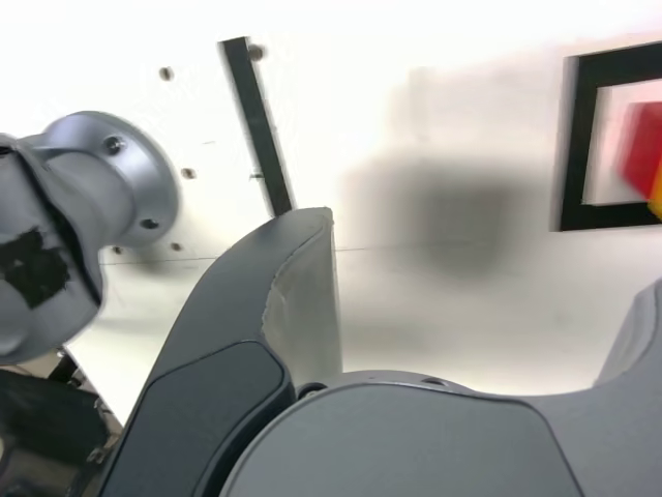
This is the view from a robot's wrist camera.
Input: How far does the point at (204, 182) sit from the round base flange located at (128, 176) (cm)? Answer in JSON.
Output: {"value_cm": 5.0}
Input: Distance of the round base flange located at (128, 176) from the lens (cm)? Answer in JSON.
Output: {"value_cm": 27.5}
Input: How distant is the point at (261, 207) from the point at (66, 172) (cm)? Answer in JSON.
Output: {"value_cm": 12.3}
Input: How much distance lies between the point at (100, 283) and the point at (218, 339), point to point (cm)? Answer in JSON.
Output: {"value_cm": 21.9}
Input: Which is closest to the camera between the point at (402, 78) and the point at (261, 207)? Answer in JSON.
Output: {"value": "point at (402, 78)"}
Input: How much greater is the camera distance to the point at (204, 182) than to the point at (67, 203) (cm)? Answer in JSON.
Output: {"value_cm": 5.9}
Input: Which is closest to the camera between the point at (66, 172) and the point at (218, 339)? Answer in JSON.
Output: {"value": "point at (218, 339)"}
Input: Work out how far the point at (100, 283) is from the camera's viewpoint. [cm] Answer in JSON.
Output: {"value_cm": 25.7}
